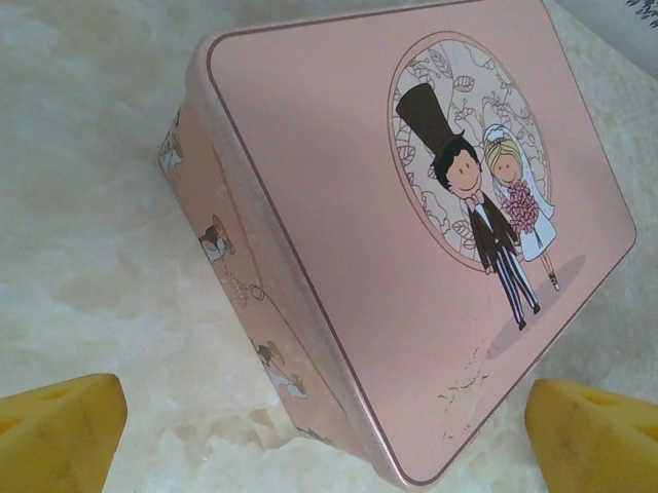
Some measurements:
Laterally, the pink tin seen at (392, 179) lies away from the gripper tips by 26 millimetres to the right.
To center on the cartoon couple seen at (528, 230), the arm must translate right.
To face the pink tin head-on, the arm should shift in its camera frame up.
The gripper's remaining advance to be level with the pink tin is 87 millimetres.
